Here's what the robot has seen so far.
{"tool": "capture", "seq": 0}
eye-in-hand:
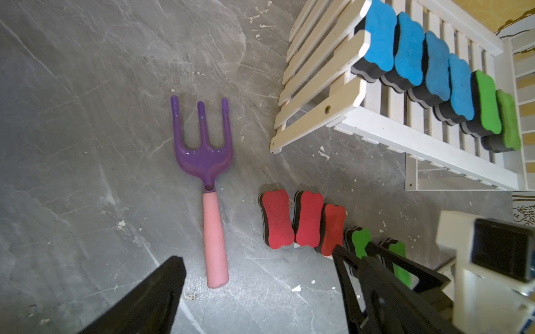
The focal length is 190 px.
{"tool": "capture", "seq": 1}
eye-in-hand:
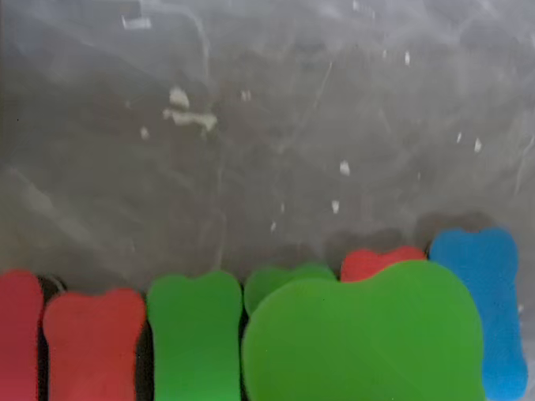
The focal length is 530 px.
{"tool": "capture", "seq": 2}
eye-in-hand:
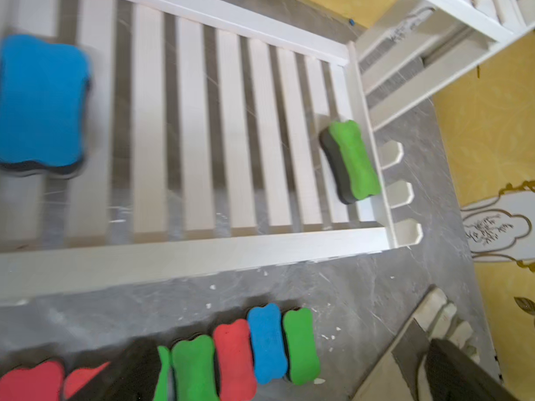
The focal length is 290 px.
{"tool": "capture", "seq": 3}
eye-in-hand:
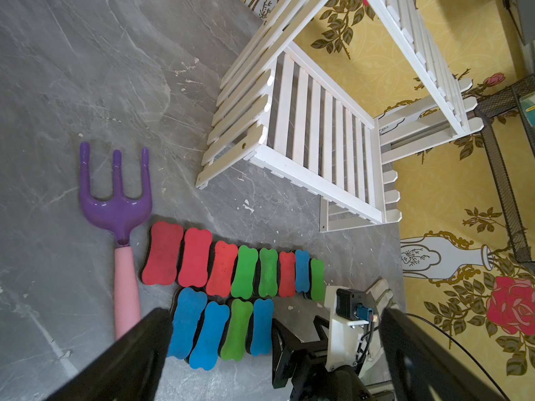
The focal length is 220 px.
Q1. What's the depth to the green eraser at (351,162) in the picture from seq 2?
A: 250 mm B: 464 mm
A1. A: 250 mm

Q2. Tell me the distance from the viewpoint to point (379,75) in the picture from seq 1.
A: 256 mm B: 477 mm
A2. A: 256 mm

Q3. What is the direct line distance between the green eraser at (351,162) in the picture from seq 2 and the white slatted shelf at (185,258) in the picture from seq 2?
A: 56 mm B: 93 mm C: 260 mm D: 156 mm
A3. D: 156 mm

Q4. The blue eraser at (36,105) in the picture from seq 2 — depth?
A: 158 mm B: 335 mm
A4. A: 158 mm

